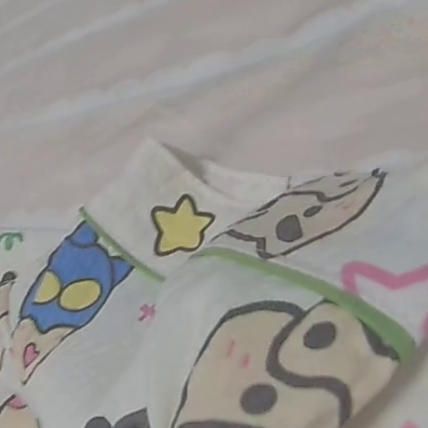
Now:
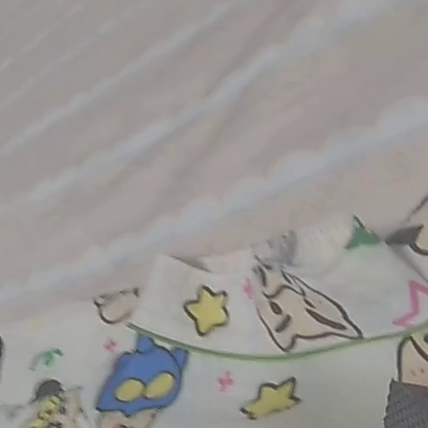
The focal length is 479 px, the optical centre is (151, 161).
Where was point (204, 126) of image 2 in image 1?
[271, 74]
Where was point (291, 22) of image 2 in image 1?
out of view
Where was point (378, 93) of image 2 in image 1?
out of view
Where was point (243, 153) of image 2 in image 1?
[316, 130]
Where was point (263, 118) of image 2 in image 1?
[361, 84]
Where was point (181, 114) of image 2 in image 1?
[245, 52]
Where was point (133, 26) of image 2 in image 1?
out of view
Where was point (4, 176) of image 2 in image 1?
[25, 84]
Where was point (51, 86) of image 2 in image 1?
out of view
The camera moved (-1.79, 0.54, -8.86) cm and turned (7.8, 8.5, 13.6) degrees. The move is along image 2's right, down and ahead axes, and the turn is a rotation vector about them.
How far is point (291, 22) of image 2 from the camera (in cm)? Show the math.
In image 1: out of view, so can't triangulate
Estimated depth ≈ 27.6 cm
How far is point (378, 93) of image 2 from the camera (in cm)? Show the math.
In image 1: out of view, so can't triangulate
Estimated depth ≈ 21.6 cm
